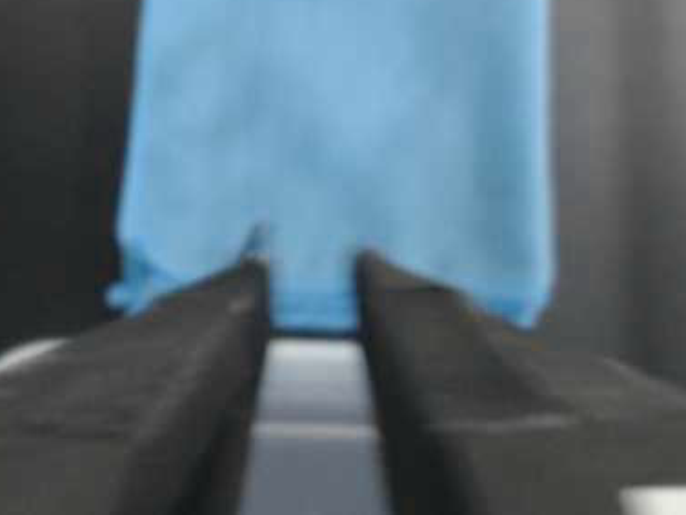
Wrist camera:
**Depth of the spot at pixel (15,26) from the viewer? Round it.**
44 centimeters

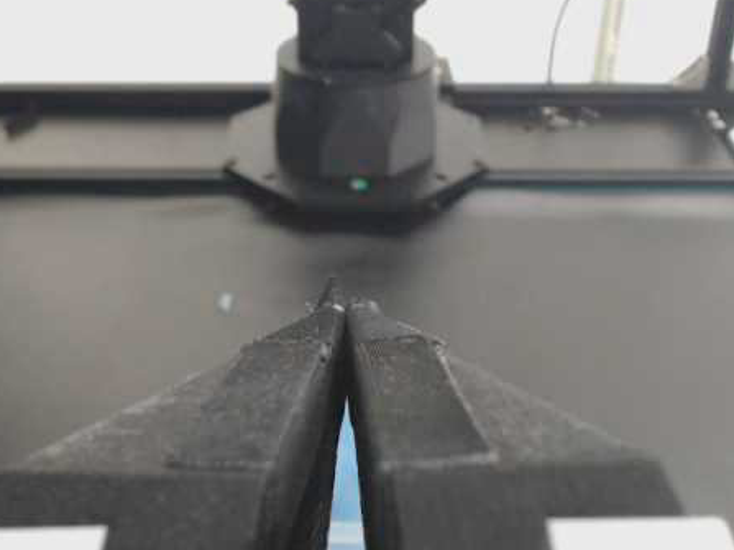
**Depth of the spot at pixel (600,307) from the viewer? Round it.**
68 centimeters

